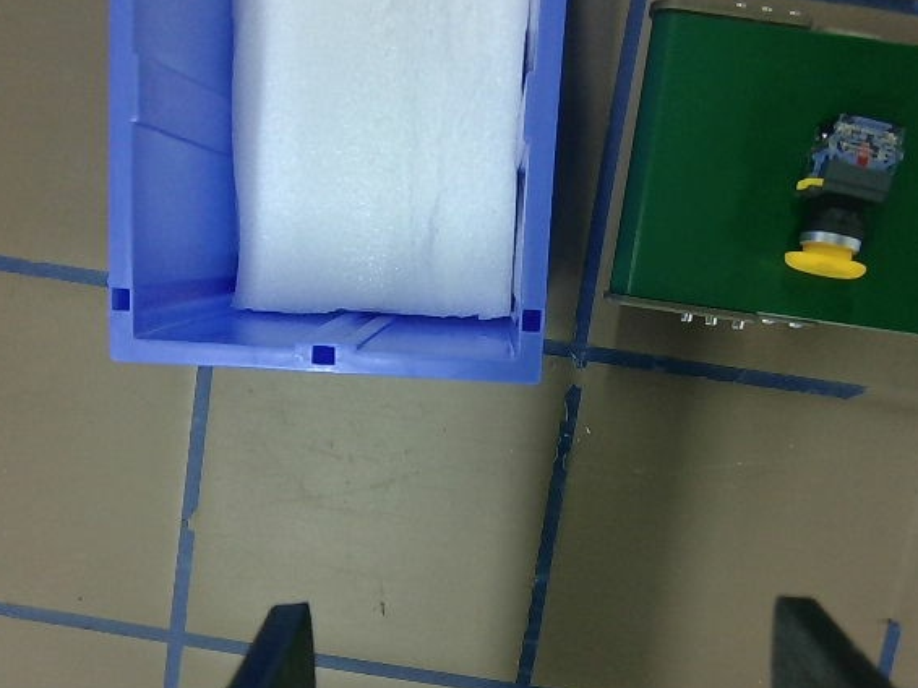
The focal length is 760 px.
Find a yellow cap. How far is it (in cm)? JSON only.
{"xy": [824, 260], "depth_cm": 39.8}
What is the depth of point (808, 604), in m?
0.134
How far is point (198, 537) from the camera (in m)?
0.515
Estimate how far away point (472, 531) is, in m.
0.510
